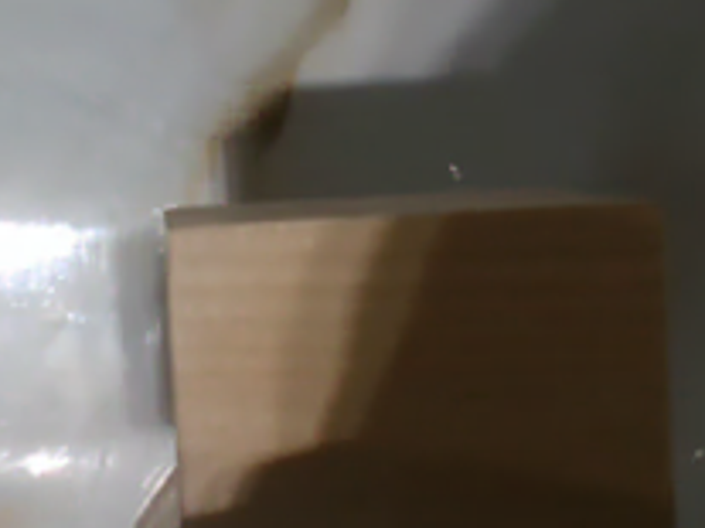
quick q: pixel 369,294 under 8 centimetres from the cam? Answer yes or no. no
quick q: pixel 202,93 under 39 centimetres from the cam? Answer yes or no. yes
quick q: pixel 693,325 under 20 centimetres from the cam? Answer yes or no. no
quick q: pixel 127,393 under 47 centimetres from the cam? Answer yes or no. yes
